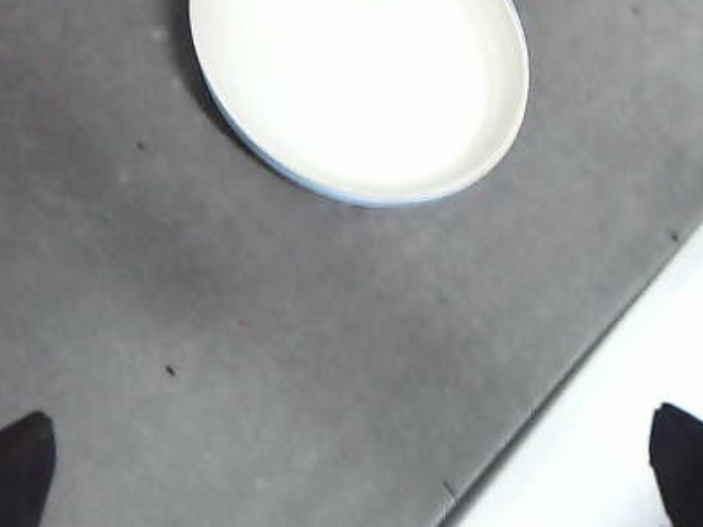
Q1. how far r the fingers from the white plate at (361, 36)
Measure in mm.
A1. About 386 mm

